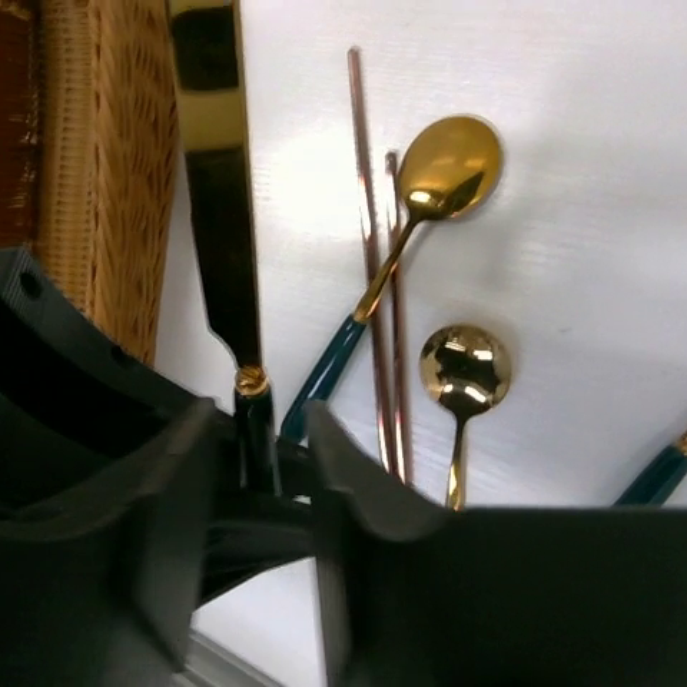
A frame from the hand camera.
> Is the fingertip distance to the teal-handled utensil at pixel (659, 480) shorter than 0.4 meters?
Yes.
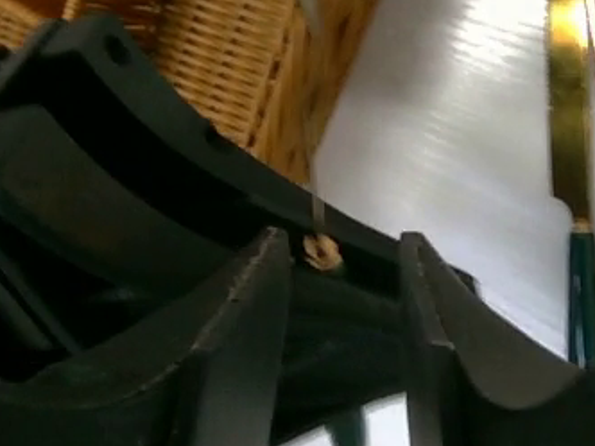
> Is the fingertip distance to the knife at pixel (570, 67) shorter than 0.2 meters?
Yes.
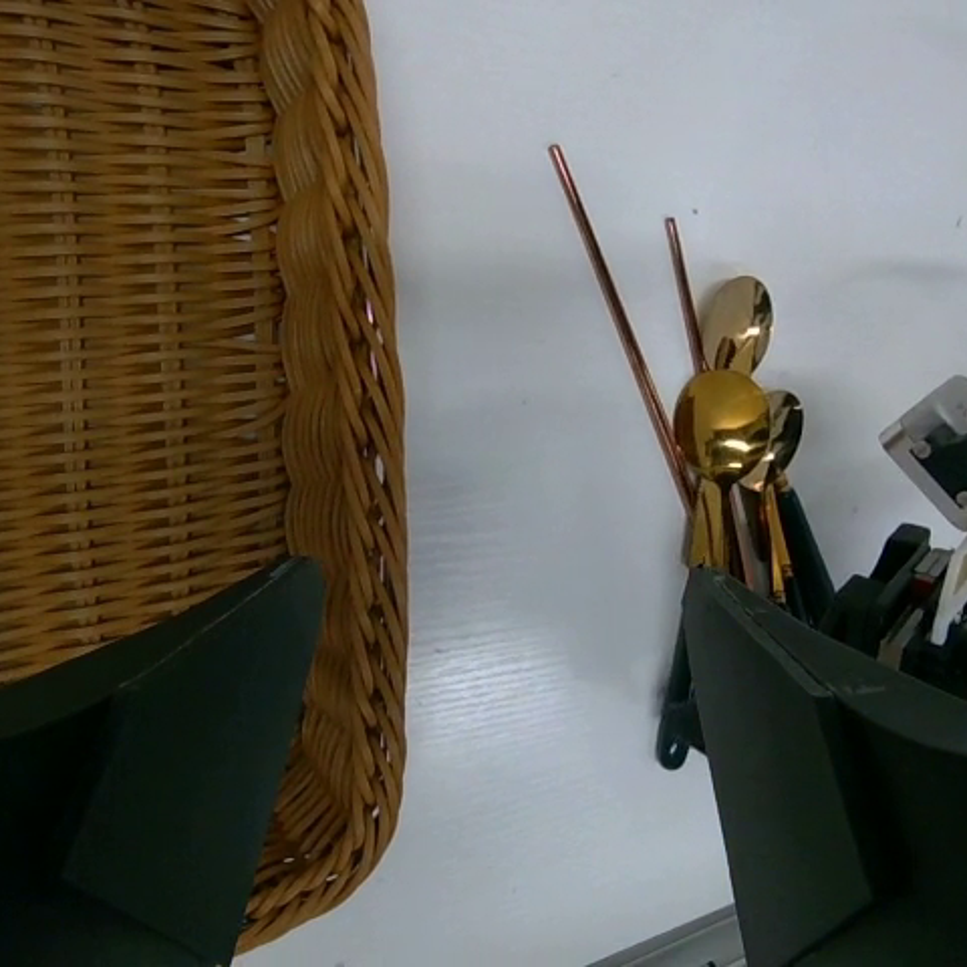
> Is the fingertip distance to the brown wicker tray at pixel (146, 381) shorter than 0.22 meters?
Yes.
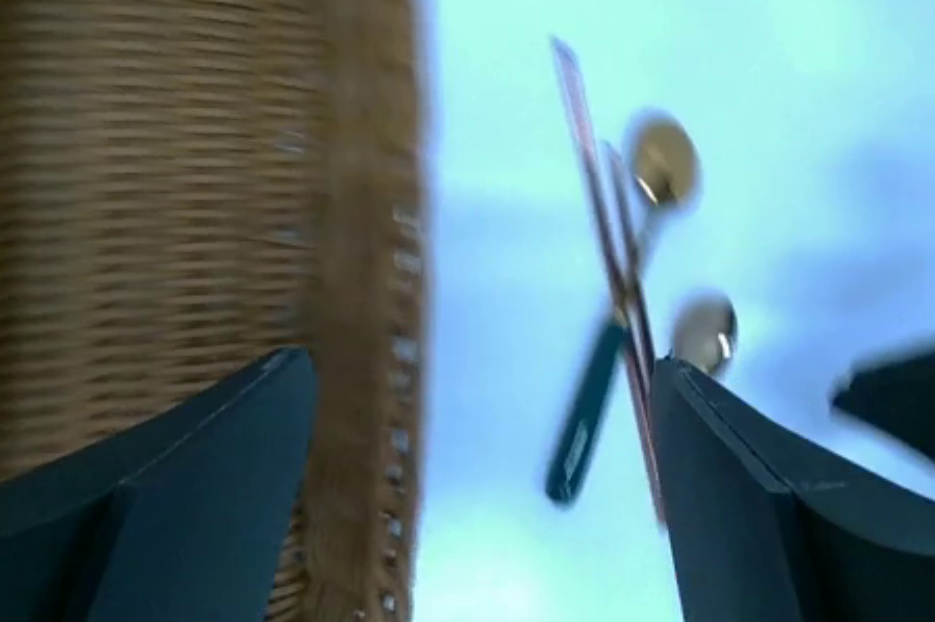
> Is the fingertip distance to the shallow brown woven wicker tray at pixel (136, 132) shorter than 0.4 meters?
Yes.
